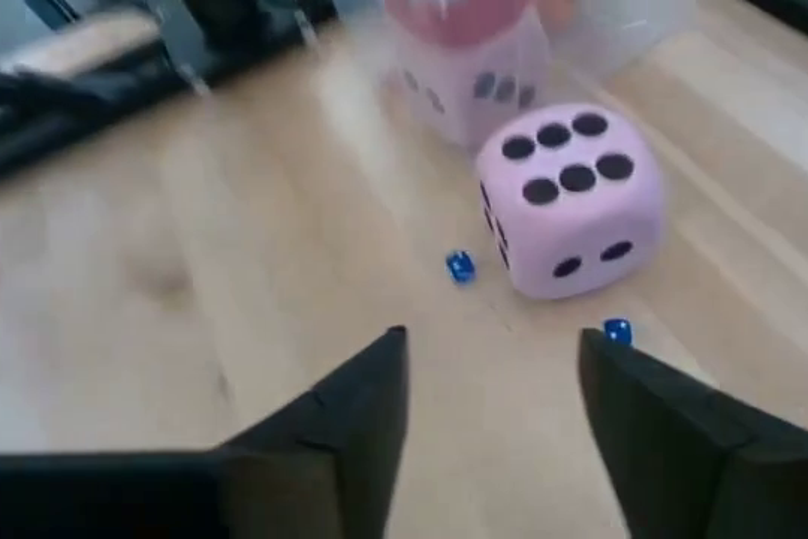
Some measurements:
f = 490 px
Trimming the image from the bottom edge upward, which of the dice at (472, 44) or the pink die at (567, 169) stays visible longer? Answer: the dice
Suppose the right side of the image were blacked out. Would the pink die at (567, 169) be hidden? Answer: yes
